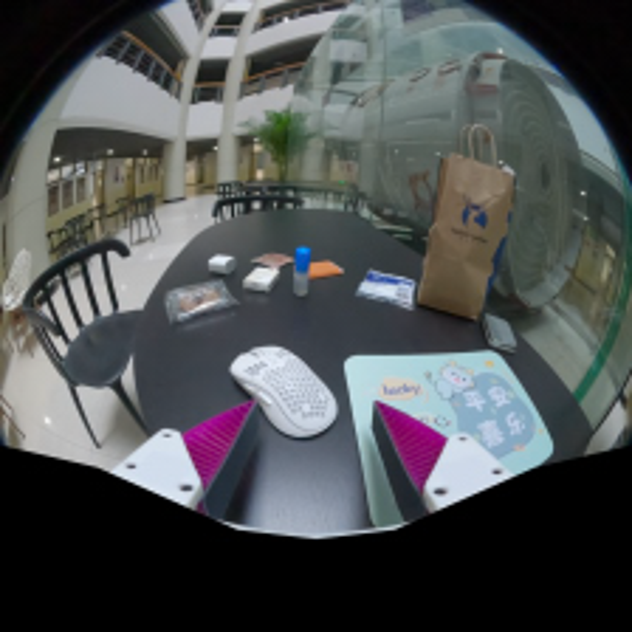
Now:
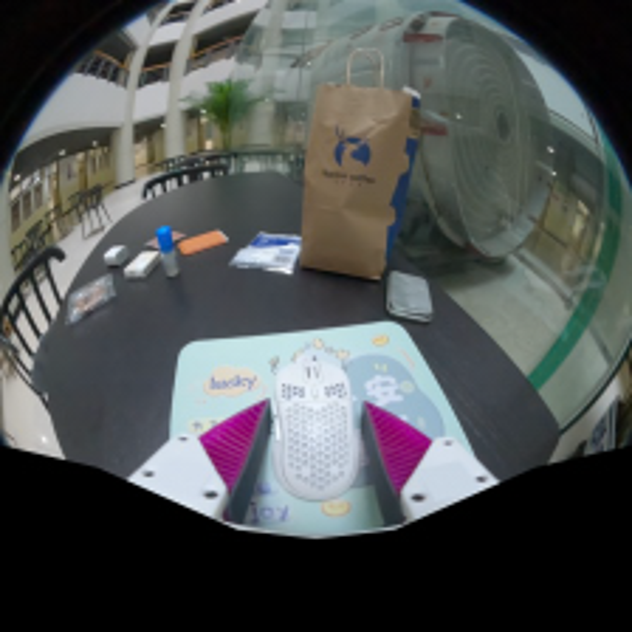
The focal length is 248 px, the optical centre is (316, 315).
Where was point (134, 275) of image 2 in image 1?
[256, 287]
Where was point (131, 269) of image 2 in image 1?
[252, 281]
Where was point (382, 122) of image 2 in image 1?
[495, 196]
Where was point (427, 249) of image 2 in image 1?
hidden
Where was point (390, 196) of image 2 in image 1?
[492, 253]
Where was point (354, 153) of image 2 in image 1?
[475, 218]
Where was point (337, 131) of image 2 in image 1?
[464, 197]
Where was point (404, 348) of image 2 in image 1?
[504, 370]
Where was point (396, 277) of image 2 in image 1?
[489, 318]
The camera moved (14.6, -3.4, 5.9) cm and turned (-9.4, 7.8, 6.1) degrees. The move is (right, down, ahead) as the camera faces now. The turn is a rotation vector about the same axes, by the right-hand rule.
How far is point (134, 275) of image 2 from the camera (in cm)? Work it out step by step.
Match in image 1: (256, 287)
Lens distortion: too large to triangulate
Depth by eye ≈ 33.8 cm
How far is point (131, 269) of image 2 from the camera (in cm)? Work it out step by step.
Match in image 1: (252, 281)
Lens distortion: too large to triangulate
Depth by eye ≈ 33.5 cm
